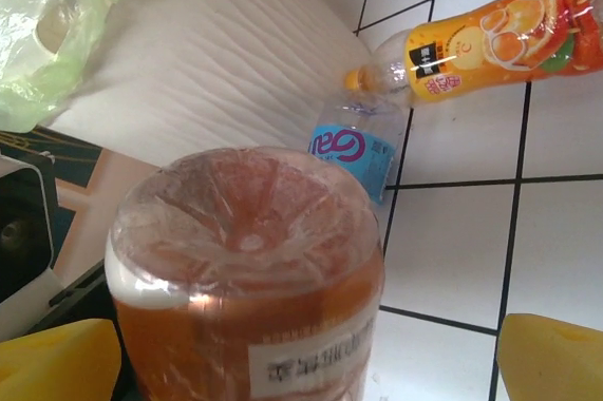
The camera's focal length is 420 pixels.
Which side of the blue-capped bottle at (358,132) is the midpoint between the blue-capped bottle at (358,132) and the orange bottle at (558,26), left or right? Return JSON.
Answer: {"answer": "right"}
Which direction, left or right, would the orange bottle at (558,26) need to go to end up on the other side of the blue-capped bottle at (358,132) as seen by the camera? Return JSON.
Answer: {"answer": "left"}
